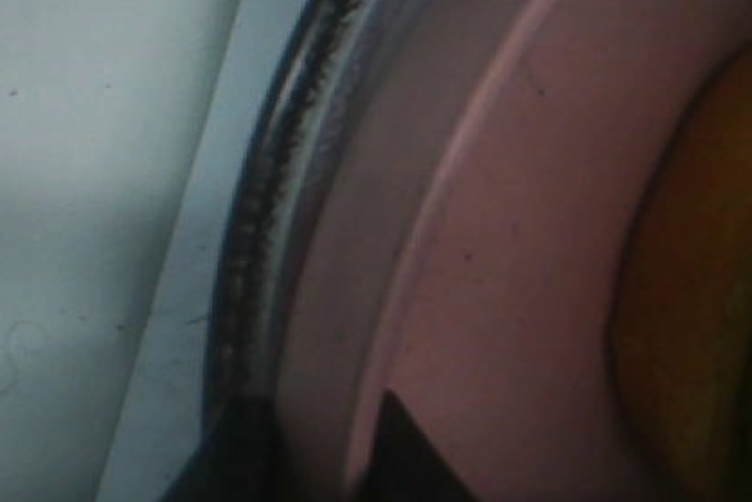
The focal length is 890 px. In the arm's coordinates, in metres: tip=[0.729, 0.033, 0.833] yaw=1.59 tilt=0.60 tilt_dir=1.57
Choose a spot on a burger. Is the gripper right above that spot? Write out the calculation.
Burger: at (709, 315)
Spot straight below the gripper: (166, 336)
Gap right in the image ≈ 0.061 m
Gap up in the image ≈ 0.012 m
Image right, in the arm's axes = (cos(yaw), sin(yaw)) = (cos(1.59), sin(1.59)) = (-0.019, 1.000)
Image up, in the arm's axes = (-sin(yaw), cos(yaw)) = (-1.000, -0.019)
Move = gap right * image right + gap up * image up = 0.061 * (-0.019, 1.000) + 0.012 * (-1.000, -0.019) = (-0.013, 0.061) m
Target = tip + move = (0.729, 0.033) + (-0.013, 0.061) = (0.716, 0.094) m
Distance to move = sqrt((-0.013)^2 + 0.061^2) = 0.062 m
Lined up (within 0.02 m)? 0.062 >= 0.02, so no
